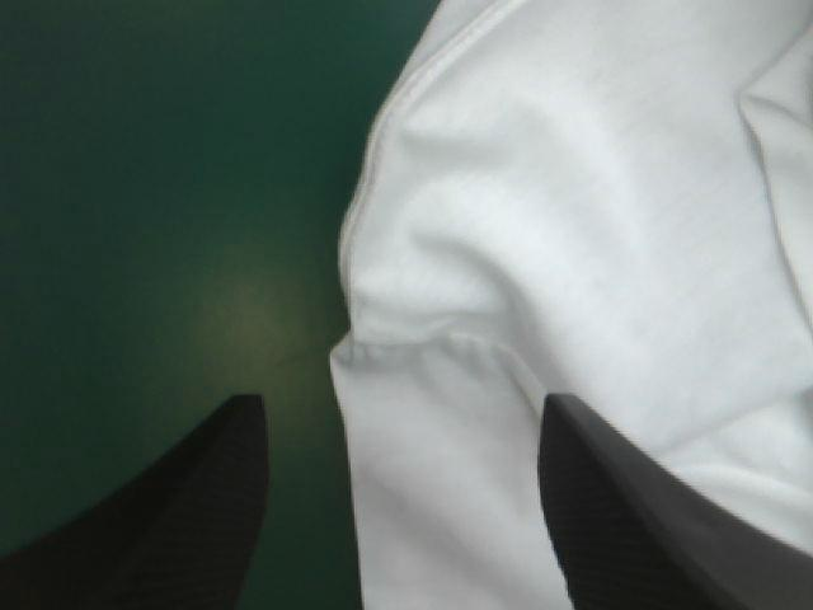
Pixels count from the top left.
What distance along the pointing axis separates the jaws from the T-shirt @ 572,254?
5.0 cm forward.

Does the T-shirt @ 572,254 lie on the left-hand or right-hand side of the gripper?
Right, I think.

